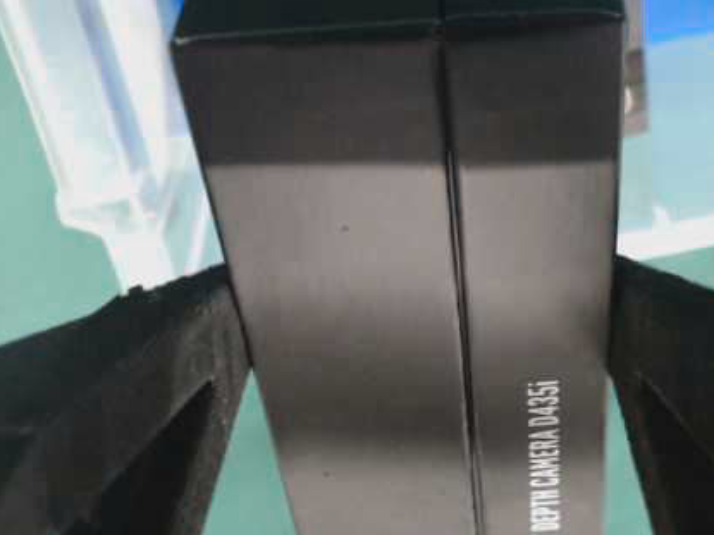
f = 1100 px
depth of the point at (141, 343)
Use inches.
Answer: ~4.7 in
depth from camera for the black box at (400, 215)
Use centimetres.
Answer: ~13.3 cm
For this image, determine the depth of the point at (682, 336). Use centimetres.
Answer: ~12.3 cm
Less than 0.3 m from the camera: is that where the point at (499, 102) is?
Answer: Yes
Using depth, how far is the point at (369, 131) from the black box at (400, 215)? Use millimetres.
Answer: ~13 mm
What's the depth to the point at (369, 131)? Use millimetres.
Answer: ~125 mm
